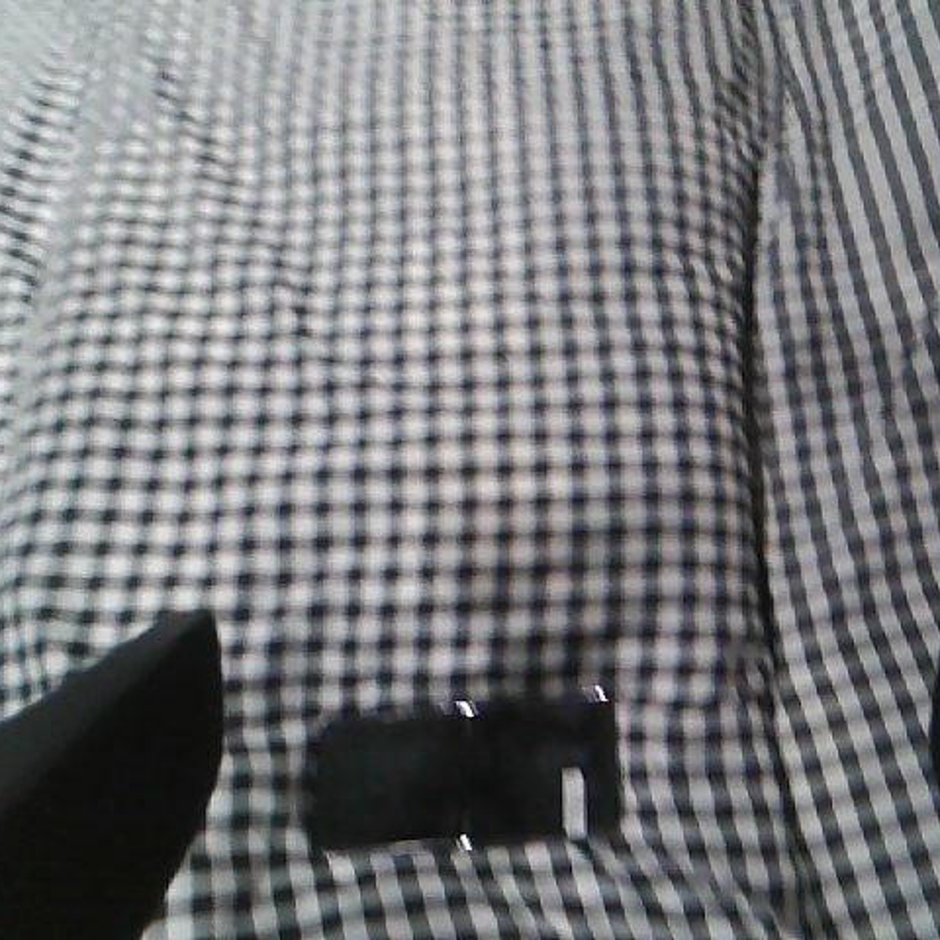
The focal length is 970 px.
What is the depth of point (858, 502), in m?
0.613
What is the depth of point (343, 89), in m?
0.750
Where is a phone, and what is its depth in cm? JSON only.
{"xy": [465, 774], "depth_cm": 51.5}
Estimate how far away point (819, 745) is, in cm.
54.6
